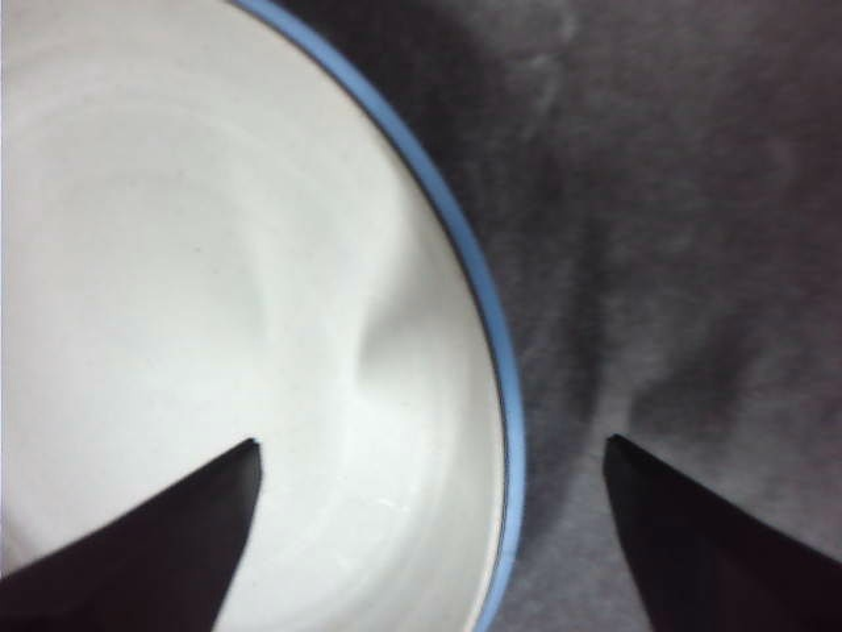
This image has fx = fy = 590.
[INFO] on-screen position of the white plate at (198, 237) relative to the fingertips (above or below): above
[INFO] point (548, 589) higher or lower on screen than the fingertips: lower
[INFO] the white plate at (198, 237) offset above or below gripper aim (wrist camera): 3.4 cm up
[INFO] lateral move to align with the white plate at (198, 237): 6.2 cm left
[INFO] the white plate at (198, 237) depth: 15.6 cm
